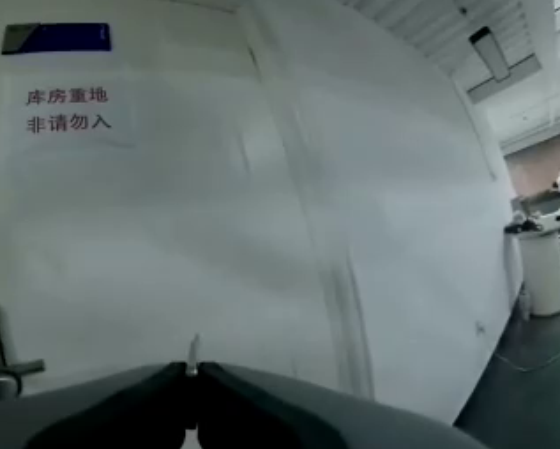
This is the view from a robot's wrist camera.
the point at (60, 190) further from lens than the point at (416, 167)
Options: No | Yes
No
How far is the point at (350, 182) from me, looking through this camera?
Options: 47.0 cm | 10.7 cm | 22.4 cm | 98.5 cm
98.5 cm
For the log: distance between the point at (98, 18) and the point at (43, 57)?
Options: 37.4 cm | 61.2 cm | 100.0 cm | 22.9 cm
22.9 cm
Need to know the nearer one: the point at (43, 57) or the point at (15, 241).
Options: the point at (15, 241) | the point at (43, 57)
the point at (15, 241)
